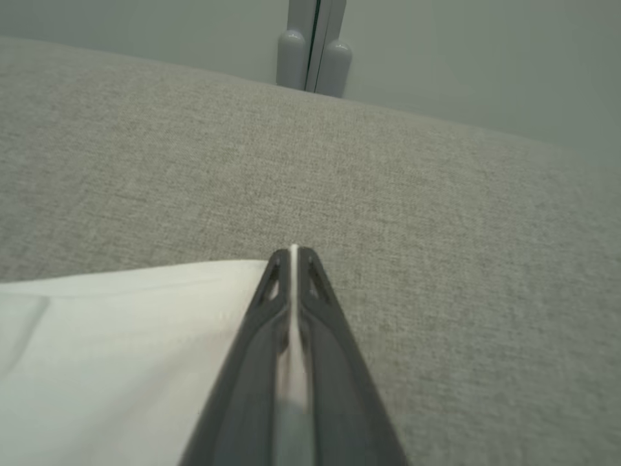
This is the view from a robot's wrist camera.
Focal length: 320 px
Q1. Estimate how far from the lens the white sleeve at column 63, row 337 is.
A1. approx. 7.5 cm

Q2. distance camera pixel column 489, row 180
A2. approx. 14.9 cm

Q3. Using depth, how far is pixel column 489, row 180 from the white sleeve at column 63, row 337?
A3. approx. 16.8 cm

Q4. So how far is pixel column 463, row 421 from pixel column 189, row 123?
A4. approx. 14.2 cm

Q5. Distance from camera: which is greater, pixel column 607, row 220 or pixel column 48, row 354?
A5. pixel column 607, row 220

